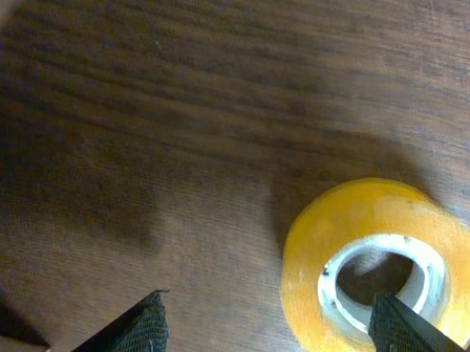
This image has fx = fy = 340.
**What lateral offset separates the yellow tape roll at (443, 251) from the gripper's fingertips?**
right by 0.044m

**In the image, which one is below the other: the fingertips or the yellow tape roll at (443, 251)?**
the fingertips

